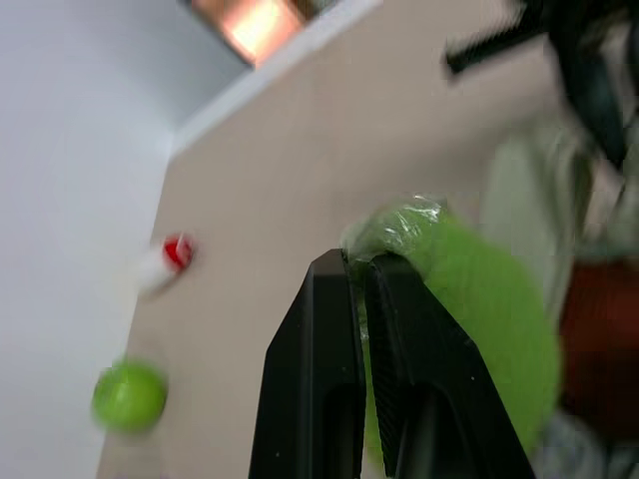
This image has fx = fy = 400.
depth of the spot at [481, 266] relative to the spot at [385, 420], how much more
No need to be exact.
0.03 m
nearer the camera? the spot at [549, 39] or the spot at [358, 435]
the spot at [358, 435]
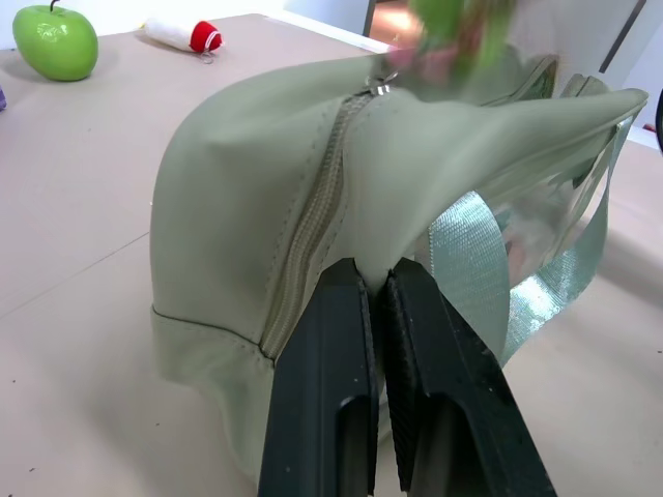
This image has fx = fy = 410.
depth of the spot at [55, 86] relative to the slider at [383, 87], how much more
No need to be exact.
0.30 m
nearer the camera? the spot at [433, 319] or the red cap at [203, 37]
the spot at [433, 319]
